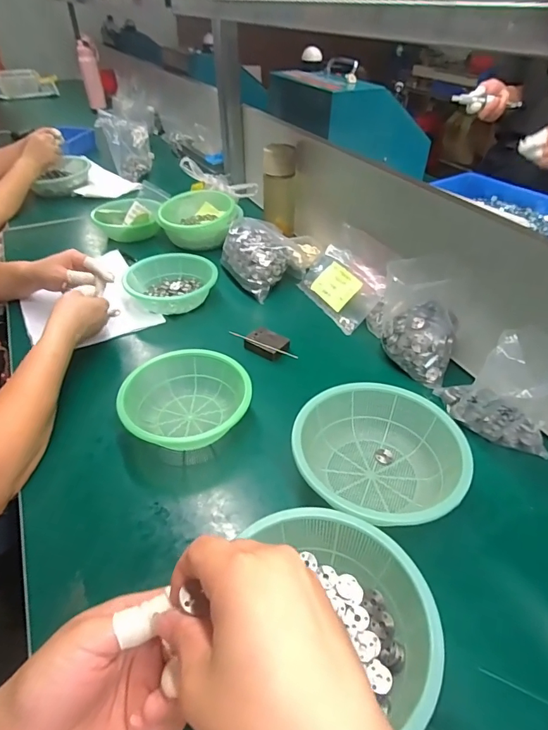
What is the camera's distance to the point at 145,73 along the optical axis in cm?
177.7

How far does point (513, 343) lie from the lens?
0.48m

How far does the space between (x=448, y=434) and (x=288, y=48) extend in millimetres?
1042

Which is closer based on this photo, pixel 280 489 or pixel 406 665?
pixel 406 665

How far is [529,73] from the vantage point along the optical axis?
1086 mm

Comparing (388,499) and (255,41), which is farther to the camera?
(255,41)

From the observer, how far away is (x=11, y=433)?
1.587ft

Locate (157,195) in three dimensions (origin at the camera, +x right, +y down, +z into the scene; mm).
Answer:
(-273, -398, 1021)

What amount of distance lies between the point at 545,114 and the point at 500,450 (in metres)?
0.98

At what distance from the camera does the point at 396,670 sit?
354 millimetres

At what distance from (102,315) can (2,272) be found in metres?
0.29

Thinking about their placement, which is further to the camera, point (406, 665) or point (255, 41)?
point (255, 41)

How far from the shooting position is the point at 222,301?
0.82 meters

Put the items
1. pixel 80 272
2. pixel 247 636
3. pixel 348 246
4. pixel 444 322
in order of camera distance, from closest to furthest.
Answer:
pixel 247 636
pixel 444 322
pixel 80 272
pixel 348 246

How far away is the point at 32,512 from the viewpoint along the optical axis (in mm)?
488

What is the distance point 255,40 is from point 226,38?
0.228ft

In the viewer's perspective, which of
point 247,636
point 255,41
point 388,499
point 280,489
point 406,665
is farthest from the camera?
point 255,41

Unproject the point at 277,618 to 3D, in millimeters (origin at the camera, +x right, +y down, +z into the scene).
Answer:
(2, 115, 197)

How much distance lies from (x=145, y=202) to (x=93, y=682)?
0.97 m

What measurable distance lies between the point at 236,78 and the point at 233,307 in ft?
2.02

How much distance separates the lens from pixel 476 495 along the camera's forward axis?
506 millimetres

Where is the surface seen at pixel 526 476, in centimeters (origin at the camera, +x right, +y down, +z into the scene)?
(30.1, 13.2, 51.6)

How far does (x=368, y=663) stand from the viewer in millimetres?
365
